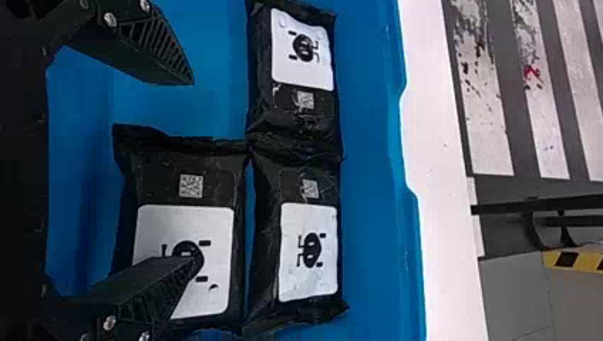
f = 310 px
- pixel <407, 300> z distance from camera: 0.216m
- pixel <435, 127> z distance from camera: 0.375m
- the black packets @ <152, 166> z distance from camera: 0.184m
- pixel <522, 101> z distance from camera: 2.074m
